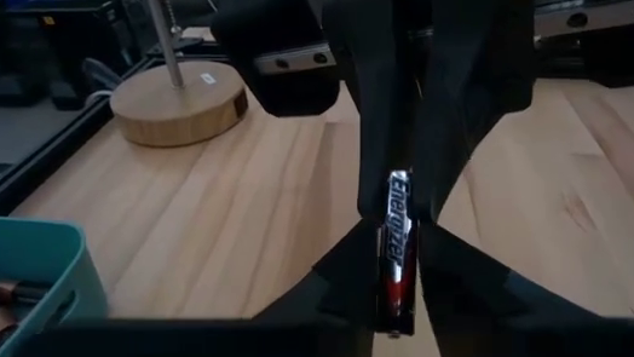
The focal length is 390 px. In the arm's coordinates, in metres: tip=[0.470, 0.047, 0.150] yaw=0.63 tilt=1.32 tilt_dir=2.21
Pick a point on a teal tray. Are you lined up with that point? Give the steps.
Teal tray: at (27, 249)
Going straight down, the gripper lands at: (395, 236)
Error right in the image ≈ -0.223 m
Error up in the image ≈ 0.092 m (measured in the arm's xy plane; from this camera angle, the point appears below the landing spot)
Image right, in the arm's axes = (cos(yaw), sin(yaw)) = (cos(0.63), sin(0.63)) = (0.808, 0.589)
Image up, in the arm's axes = (-sin(yaw), cos(yaw)) = (-0.589, 0.808)
Move = error right × image right + error up × image up = -0.223 × (0.808, 0.589) + 0.092 × (-0.589, 0.808) = (-0.234, -0.057) m
Goal = tip + move = (0.470, 0.047) + (-0.234, -0.057) = (0.236, -0.010) m
Length of the move = √((-0.234)² + (-0.057)²) = 0.241 m
Lined up (within 0.02 m)? 0.241 ≥ 0.02, so no
